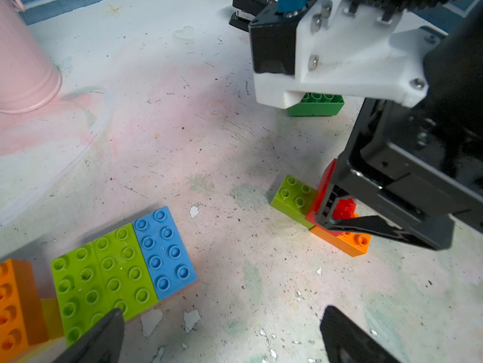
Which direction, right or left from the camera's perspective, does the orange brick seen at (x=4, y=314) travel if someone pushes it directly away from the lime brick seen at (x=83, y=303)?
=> Left
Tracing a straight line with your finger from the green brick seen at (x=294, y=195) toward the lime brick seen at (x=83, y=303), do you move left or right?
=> Left
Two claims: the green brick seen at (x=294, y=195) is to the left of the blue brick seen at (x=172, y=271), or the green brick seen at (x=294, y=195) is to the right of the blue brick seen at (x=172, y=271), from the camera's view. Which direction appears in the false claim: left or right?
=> Left
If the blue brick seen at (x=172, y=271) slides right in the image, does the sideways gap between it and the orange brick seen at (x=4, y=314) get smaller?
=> No
